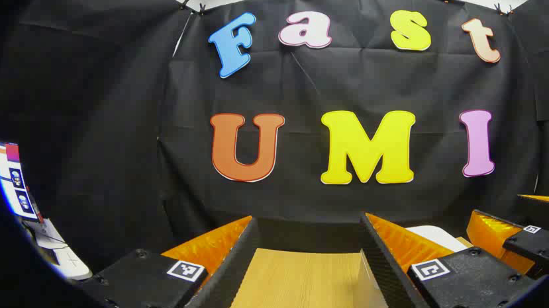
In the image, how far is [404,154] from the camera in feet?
2.309

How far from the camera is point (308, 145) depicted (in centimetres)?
79.5

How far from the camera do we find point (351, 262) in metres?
0.585

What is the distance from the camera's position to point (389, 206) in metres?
0.739

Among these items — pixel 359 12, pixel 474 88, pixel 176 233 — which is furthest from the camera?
pixel 176 233

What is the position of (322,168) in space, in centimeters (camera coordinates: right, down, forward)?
(18.2, 6.6, 79.0)

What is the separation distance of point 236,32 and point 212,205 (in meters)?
0.916

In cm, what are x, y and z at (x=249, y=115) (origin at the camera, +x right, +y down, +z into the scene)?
(-10.2, -17.1, 84.3)

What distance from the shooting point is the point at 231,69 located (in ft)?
2.816

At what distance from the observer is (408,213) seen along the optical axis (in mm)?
680

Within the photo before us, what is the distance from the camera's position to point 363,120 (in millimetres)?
738

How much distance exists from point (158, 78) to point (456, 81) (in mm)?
1327

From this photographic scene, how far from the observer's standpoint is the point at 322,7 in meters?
0.767

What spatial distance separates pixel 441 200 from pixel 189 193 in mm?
1053

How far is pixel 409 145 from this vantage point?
0.702 m

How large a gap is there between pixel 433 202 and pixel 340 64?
72.9 cm

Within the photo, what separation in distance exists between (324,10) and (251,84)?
1.804ft

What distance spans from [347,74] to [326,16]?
0.372 m

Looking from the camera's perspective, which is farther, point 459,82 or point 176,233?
point 176,233

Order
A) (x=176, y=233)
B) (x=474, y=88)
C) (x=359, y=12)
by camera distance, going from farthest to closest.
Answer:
(x=176, y=233) → (x=359, y=12) → (x=474, y=88)

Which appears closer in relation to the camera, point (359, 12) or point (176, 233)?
point (359, 12)

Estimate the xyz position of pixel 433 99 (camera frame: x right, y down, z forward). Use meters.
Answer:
(0.631, -0.237, 0.649)

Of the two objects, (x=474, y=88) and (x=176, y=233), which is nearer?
(x=474, y=88)
